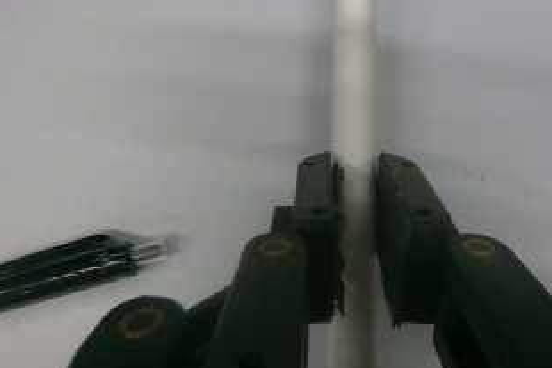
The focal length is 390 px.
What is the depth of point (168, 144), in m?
0.135
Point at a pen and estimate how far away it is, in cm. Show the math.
Pixel: (95, 260)
Opposite edges: (45, 251), (57, 293)
Apparent span = √((57 - 45)² + (293 - 251)²) = 44 px
True span ≈ 1.4 cm
Distance = focal length × true span / apparent span = 390 × 1.4 / 44 = 12.4 cm
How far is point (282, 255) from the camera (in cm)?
6.9
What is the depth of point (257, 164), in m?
0.133
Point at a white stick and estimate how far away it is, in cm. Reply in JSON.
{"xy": [355, 153], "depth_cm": 9.8}
